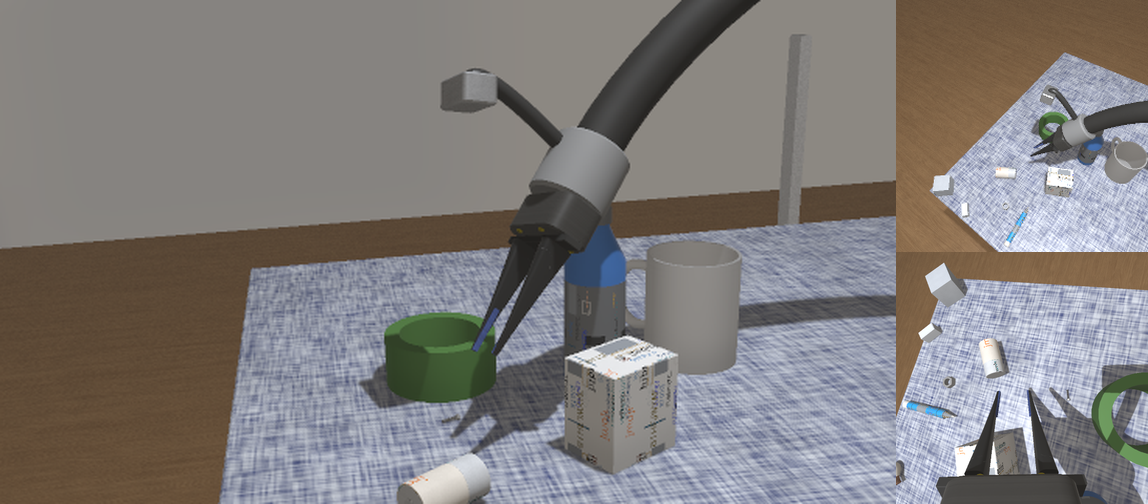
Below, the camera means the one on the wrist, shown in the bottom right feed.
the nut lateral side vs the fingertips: left
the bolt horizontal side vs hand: right
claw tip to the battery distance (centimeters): 9.7
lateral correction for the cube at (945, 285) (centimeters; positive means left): 12.9
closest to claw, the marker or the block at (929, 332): marker
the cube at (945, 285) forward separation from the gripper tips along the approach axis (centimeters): 19.7
